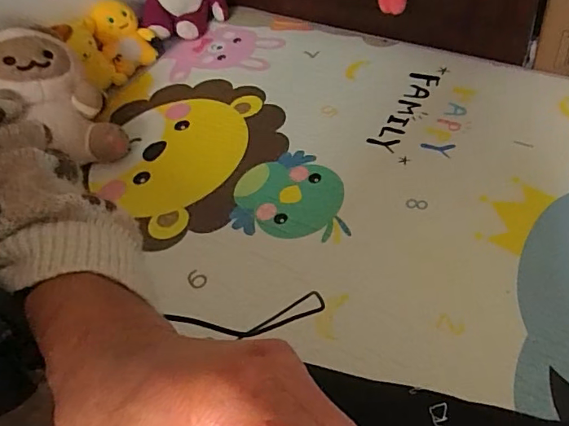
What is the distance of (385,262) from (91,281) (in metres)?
0.79

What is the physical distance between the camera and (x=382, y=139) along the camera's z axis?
1.15 m

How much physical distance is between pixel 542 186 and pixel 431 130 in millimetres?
298

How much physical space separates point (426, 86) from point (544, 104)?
0.30m

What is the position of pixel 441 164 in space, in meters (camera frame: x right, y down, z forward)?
(0.369, -0.115, 1.072)

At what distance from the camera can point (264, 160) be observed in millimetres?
1213

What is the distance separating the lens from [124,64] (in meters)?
1.48

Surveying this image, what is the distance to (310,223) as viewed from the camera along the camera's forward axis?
3.424 ft

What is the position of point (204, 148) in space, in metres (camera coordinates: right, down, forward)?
(-0.198, -0.168, 1.283)

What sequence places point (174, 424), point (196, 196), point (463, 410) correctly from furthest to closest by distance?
point (196, 196) → point (463, 410) → point (174, 424)

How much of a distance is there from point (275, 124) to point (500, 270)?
0.69 m

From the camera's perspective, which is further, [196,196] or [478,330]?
[196,196]

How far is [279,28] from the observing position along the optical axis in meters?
1.49

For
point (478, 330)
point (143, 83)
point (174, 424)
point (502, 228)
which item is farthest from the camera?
point (143, 83)

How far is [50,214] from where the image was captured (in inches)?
9.69

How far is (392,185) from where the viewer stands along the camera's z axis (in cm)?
105.6

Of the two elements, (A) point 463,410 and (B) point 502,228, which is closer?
(A) point 463,410

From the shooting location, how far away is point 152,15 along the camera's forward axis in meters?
1.55

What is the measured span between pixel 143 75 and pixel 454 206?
96.3 centimetres

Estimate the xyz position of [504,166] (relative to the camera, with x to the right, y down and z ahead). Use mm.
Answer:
(503, -106, 1020)

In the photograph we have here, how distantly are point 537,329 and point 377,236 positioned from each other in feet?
1.17

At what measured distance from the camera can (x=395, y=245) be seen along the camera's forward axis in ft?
3.19

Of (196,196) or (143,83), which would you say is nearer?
(196,196)
